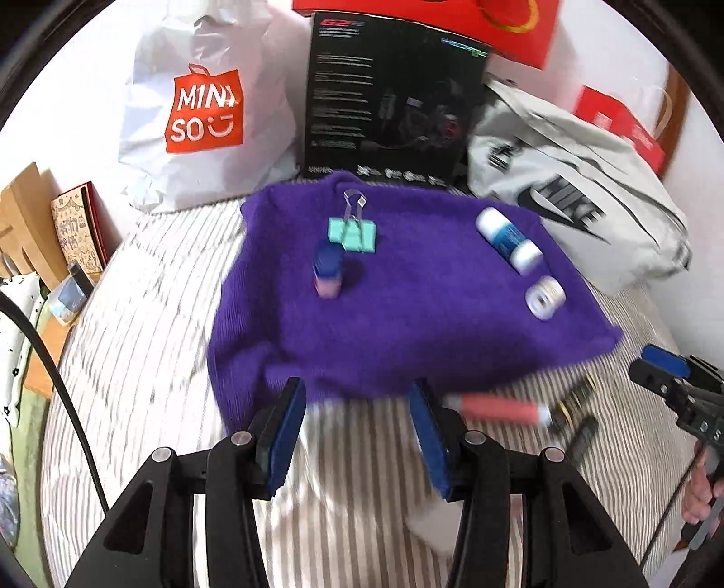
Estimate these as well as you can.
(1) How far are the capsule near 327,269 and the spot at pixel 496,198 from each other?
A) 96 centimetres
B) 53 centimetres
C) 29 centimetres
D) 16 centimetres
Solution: C
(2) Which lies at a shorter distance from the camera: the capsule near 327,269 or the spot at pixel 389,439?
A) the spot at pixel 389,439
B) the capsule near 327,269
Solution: A
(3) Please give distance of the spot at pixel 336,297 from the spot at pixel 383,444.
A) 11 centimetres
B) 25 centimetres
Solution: A
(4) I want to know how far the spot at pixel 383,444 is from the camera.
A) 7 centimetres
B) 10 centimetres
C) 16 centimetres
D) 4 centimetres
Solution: C
